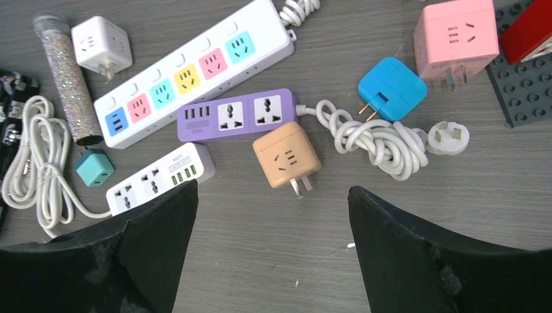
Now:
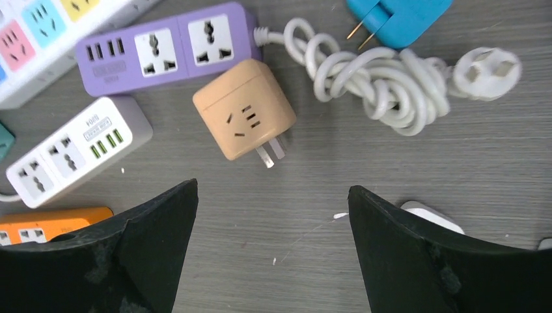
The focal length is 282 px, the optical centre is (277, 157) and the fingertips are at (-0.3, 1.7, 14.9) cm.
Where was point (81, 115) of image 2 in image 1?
[171, 153]
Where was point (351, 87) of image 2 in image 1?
[360, 143]
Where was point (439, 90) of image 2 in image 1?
[419, 147]
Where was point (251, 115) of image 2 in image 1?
[291, 156]
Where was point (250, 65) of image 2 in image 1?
[293, 124]
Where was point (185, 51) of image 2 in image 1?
[250, 116]
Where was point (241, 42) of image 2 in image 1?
[287, 112]
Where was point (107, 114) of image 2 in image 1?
[188, 154]
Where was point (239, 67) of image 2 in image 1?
[285, 125]
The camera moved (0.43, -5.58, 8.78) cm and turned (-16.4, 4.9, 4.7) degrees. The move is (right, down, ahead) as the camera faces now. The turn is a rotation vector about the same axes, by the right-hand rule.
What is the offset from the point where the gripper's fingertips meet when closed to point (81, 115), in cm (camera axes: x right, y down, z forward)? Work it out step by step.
In image 1: (171, 153)
Lens distortion: small
Without the rotation = (171, 153) rotated by (16.4, -4.9, -4.7) degrees = (134, 79)
Shift in x = 134 − 81 = 53 px
Pixels from centre = 134 − 277 = -143 px
Depth = (focal length × move right − pixels from centre × move ahead) / shift = (282 × 0.43 − (-143) × 8.78) / 53 = (121.26 − (-1255.54)) / 53 = 1376.8 / 53 = 26.0 cm
Right of the camera ≈ -18.3 cm
Down from the camera ≈ -3.9 cm
Offset = (right, down, depth) − fingertips = (-18.3, -3.9, 26.0) − (-0.3, 1.7, 14.9) = (-18.0, -5.6, 11.1) cm
Between the fingers? no
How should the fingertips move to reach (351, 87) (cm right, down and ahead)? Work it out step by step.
In image 1: (360, 143)
Lens distortion: small
Without the rotation = (360, 143) rotated by (16.4, -4.9, -4.7) degrees = (334, 54)
Shift in y = 54 − 87 = -33 px
Pixels from centre = 54 − 157 = -103 px
Depth = (focal length × move down − pixels from centre × move ahead) / shift = (282 × (-5.58) − (-103) × 8.78) / (-33) = (-1573.56 − (-904.34)) / (-33) = -669.22 / (-33) = 20.3 cm
Right of the camera = (x − centre x) × depth / focal length = (351 − 277) × 20.3 / 282 = 5.3 cm
Down from the camera = (y − centre y) × depth / focal length = (87 − 157) × 20.3 / 282 = -5.0 cm
Offset = (right, down, depth) − fingertips = (5.3, -5.0, 20.3) − (-0.3, 1.7, 14.9) = (5.6, -6.7, 5.4) cm
Between the fingers? no
